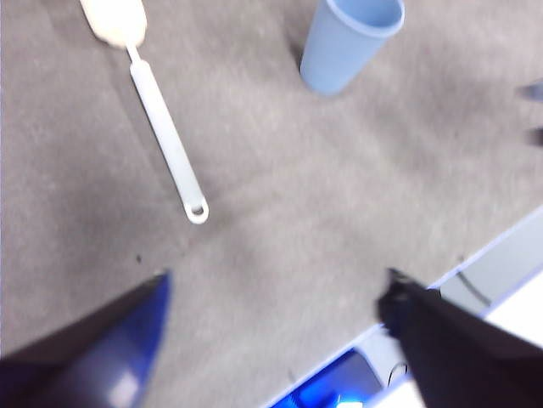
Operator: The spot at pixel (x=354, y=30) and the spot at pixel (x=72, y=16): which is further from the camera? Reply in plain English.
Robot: It would be the spot at pixel (x=72, y=16).
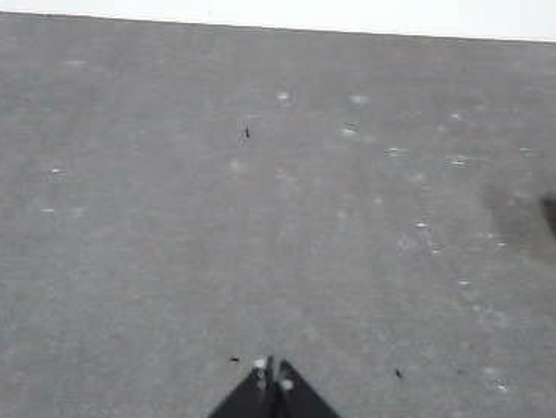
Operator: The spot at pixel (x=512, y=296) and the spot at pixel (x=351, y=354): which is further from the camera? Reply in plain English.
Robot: It would be the spot at pixel (x=512, y=296).
